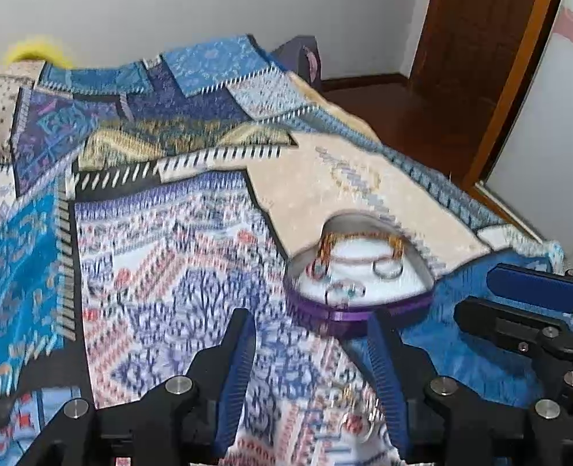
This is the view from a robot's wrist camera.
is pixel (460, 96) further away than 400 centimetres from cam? no
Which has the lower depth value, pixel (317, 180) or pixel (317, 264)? pixel (317, 264)
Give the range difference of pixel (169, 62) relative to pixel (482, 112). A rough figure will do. -93 centimetres
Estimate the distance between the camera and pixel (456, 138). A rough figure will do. 169 centimetres
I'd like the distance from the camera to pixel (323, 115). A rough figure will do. 59 centimetres
